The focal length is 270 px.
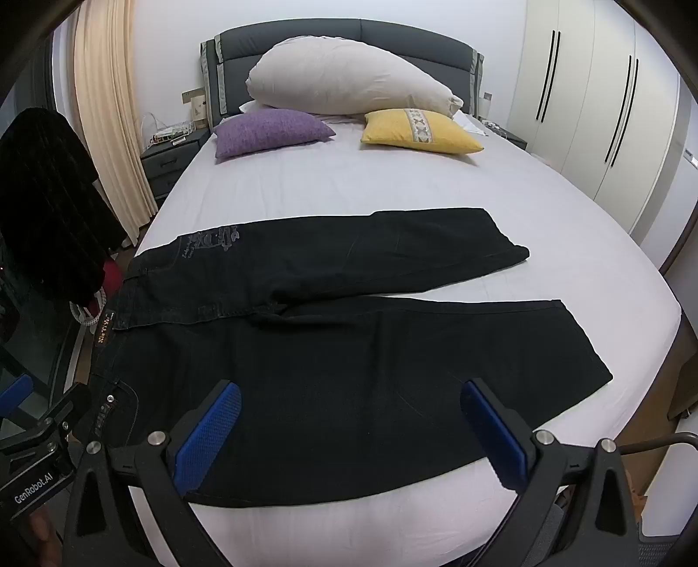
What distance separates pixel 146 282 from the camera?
350 mm

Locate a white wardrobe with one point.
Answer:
(602, 100)

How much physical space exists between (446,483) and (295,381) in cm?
19.2

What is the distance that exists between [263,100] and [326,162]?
861 mm

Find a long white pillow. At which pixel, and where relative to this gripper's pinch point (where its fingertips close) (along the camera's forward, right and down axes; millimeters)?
(349, 83), offset (836, -18, -1092)

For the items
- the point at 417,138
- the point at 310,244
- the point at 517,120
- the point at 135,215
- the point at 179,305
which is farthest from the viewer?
the point at 517,120

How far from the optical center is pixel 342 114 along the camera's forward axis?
114.1 cm

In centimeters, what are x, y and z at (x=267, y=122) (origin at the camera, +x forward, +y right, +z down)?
(78.0, -30.9, -65.8)

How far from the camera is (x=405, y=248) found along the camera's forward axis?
0.45m

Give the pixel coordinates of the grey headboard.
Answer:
(309, 28)

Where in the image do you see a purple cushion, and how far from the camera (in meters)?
(271,131), 0.785 meters

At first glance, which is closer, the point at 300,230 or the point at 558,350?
the point at 558,350

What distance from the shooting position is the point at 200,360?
0.899ft

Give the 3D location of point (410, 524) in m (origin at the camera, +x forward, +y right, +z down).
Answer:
(0.184, 0.053, 0.204)

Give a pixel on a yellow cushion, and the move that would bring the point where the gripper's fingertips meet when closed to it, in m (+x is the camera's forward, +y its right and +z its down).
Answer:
(419, 131), offset (0.664, 0.232, -0.651)

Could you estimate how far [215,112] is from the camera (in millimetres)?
1417

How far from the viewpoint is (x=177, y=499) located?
4.0 centimetres

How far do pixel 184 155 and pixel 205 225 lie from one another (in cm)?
151.1

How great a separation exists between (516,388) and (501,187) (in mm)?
720

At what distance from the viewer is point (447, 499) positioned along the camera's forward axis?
201 millimetres

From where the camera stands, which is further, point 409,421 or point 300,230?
point 300,230

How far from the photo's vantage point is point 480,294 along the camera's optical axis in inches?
15.53
